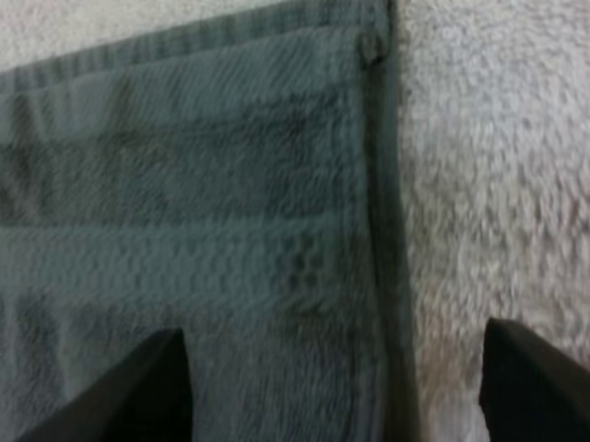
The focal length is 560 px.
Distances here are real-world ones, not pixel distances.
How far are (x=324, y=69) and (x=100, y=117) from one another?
8.5 centimetres

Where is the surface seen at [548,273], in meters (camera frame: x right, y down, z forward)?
(0.050, 0.009, 0.116)

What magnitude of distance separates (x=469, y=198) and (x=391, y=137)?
0.023 m

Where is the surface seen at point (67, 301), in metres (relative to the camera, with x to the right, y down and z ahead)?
(-0.082, 0.025, 0.199)

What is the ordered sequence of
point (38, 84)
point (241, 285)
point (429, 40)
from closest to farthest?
1. point (429, 40)
2. point (241, 285)
3. point (38, 84)

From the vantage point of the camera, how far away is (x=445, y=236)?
127 mm

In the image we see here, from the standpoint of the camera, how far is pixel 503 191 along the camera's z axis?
119 mm

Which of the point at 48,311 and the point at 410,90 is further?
the point at 48,311

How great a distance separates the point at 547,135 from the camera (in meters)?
0.113

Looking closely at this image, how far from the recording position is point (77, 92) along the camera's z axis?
190 millimetres

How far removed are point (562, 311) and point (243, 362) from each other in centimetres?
8.7

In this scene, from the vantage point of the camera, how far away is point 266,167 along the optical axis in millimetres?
151

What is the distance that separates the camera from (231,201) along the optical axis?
159mm

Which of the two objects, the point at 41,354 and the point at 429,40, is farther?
the point at 41,354

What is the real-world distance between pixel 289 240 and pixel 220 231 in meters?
0.025

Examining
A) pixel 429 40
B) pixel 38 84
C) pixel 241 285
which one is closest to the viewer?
pixel 429 40

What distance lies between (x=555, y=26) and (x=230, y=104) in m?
0.082

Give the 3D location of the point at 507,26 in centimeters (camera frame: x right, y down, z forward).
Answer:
(4.2, -4.1, 11.5)

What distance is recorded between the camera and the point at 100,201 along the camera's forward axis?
193 mm

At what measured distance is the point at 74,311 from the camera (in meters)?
0.197

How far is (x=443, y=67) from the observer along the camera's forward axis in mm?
122

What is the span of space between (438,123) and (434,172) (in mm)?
11

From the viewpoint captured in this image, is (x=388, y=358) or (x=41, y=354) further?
(x=41, y=354)
